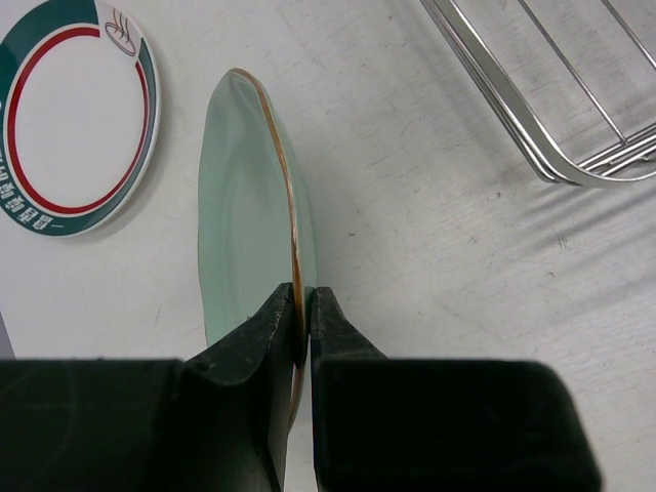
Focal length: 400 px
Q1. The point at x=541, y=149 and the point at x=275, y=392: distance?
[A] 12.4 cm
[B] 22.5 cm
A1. [A]

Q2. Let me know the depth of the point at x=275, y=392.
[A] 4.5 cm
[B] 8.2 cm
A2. [B]

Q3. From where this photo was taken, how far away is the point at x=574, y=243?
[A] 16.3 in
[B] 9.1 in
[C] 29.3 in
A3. [B]

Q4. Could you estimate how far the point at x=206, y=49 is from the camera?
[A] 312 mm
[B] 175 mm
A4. [A]

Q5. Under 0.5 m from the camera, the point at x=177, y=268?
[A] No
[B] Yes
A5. [B]

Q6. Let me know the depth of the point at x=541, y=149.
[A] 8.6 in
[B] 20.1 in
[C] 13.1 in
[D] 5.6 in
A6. [D]

